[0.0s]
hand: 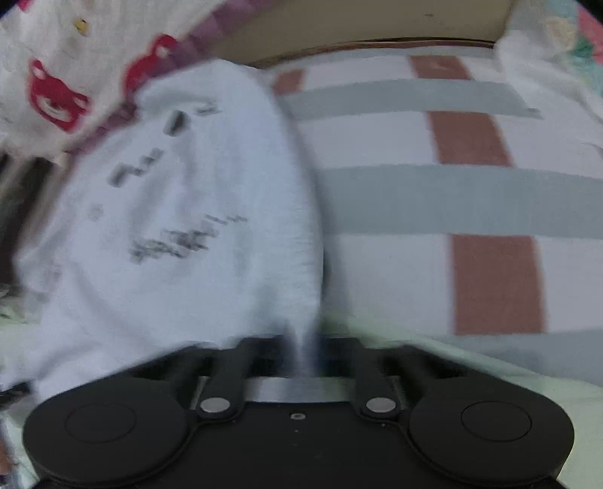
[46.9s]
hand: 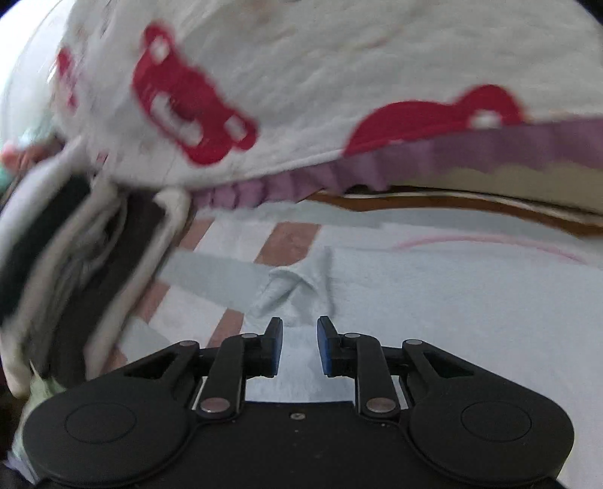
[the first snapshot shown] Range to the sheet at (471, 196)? Looks like 17 cm.
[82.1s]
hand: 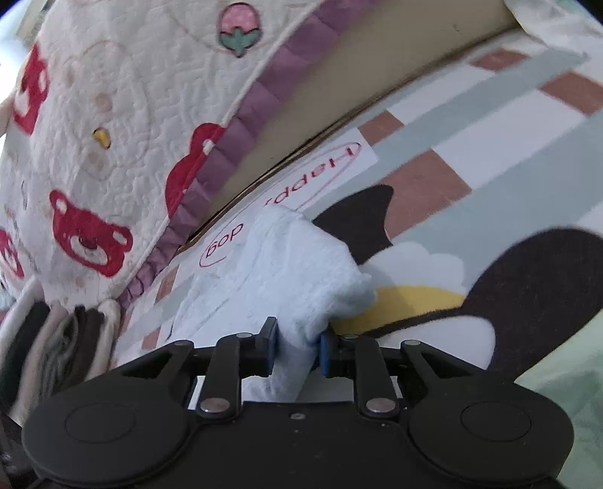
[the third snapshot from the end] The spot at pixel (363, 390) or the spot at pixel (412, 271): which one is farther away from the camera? The more distant is the spot at pixel (412, 271).
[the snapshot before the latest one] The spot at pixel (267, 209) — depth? Depth: 38 cm.
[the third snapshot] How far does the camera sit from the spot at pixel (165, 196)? 44 cm.
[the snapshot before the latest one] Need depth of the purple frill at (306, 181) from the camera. I'd estimate 33 cm.
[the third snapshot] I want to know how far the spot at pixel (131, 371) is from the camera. The camera is 7 cm from the spot at pixel (131, 371).
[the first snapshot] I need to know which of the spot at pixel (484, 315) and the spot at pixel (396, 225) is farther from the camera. The spot at pixel (396, 225) is the farther one.
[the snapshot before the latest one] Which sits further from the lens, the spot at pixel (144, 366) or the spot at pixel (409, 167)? That would be the spot at pixel (409, 167).
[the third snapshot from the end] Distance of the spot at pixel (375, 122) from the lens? Close to 22 cm.
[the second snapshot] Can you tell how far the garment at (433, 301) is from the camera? 21 cm.
